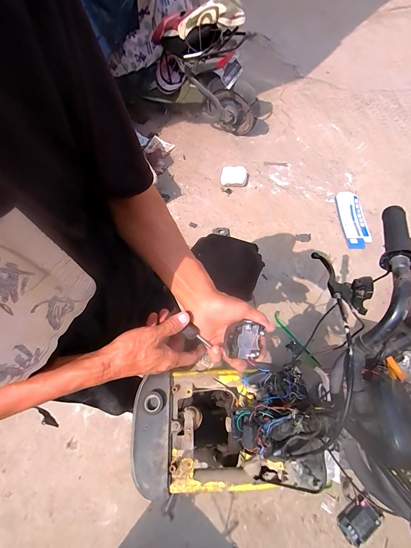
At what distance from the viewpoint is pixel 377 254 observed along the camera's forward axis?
56.80 inches

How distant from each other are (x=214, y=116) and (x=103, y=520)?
89.51 inches

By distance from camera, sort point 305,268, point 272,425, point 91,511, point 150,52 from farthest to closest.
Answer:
point 150,52 > point 305,268 > point 91,511 > point 272,425

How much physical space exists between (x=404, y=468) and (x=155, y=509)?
3.430 feet

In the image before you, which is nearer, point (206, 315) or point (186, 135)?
point (206, 315)

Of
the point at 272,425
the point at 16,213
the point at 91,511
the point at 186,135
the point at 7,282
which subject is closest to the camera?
the point at 16,213

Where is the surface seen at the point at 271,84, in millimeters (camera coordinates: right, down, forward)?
(530, -1533, 2126)

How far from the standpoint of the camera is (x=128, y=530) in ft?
3.178

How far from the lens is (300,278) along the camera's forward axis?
1424mm

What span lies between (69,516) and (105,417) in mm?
337

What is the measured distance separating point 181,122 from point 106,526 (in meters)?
2.358

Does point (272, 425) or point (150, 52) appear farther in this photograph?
point (150, 52)

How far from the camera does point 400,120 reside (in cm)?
197.0

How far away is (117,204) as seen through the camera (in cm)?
39.3

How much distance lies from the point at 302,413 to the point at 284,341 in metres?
0.865

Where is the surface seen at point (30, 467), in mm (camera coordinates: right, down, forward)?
(-706, 781, 1059)

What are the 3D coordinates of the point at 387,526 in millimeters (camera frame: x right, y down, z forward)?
(651, 903, 941)

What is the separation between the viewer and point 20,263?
0.218m

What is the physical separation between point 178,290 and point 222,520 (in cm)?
104.1

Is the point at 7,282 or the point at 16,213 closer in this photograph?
the point at 16,213

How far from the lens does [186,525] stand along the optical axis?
958mm

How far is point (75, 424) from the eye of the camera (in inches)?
45.43

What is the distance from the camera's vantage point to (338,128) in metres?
1.932
